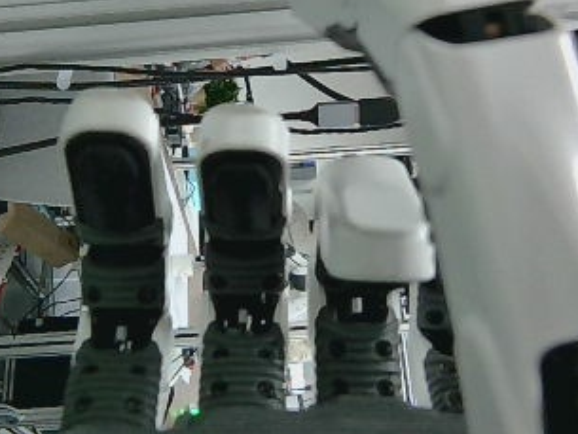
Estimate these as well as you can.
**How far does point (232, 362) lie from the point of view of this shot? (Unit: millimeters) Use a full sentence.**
The estimated depth of point (232, 362) from the camera is 197 mm.

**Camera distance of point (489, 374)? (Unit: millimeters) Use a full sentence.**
From the look of it, point (489, 374) is 92 mm from the camera.

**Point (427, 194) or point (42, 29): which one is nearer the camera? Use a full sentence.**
When point (427, 194) and point (42, 29) are compared by distance to the camera, the closer is point (427, 194).

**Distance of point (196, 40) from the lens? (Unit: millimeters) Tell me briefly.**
The camera's distance to point (196, 40) comes out to 503 mm.

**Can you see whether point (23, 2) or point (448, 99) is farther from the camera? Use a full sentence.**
Comparing point (23, 2) with point (448, 99), the object at greater depth is point (23, 2).

